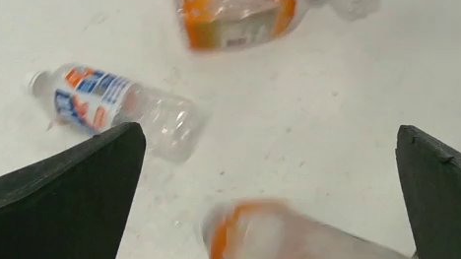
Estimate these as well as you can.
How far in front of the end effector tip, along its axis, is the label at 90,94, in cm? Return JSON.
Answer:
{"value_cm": 19.3}
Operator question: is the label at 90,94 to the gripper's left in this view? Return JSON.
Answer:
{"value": true}
